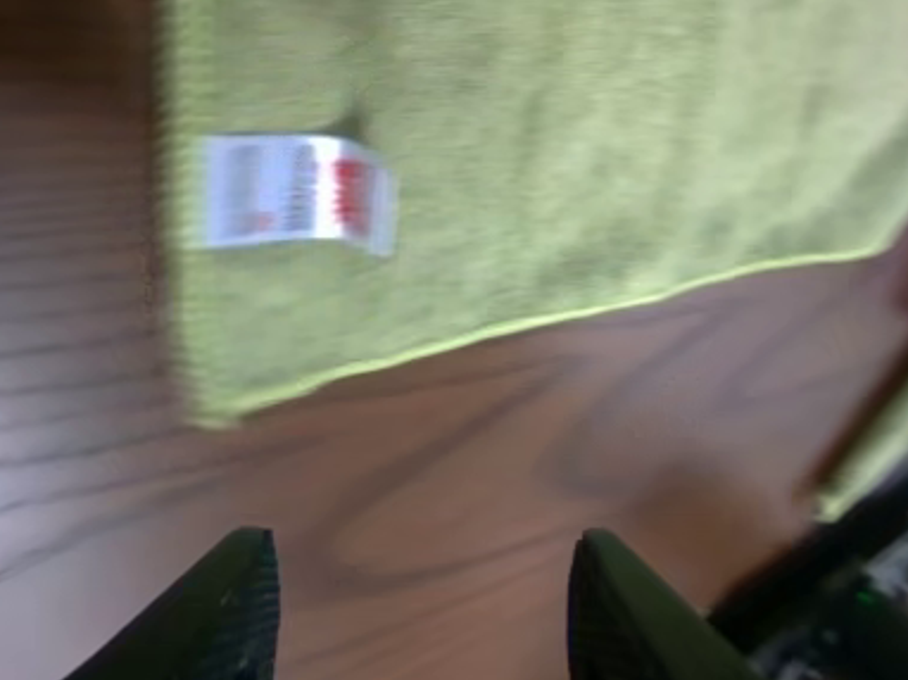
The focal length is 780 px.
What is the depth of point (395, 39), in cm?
15.2
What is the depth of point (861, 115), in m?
0.272
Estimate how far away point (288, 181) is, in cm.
14.8
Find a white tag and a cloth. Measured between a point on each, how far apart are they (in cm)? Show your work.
White tag: at (298, 186), depth ≈ 14.9 cm
Cloth: at (640, 51), depth ≈ 19.3 cm
Difference across the image ≈ 8.9 cm
Depth difference = 19.3 − 14.9 = 4.4 cm
Distance = √(difference across the image² + depth difference²) = √(8.9² + 4.4²) = 9.9 cm
